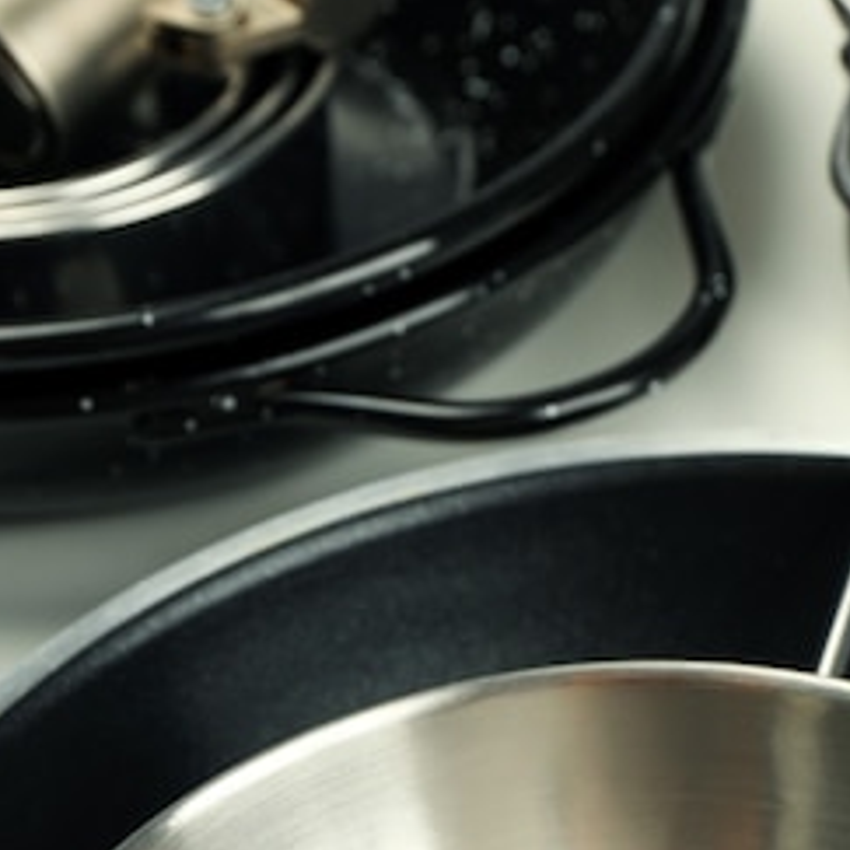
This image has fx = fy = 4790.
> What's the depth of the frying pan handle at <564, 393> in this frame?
About 73.2 cm
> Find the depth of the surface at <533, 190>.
About 75.4 cm
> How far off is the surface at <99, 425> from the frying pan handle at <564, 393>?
About 7.1 cm
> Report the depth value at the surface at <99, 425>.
About 73.1 cm
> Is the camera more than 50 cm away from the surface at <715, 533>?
Yes
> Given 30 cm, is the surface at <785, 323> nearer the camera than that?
No
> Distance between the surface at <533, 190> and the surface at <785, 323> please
About 8.4 cm
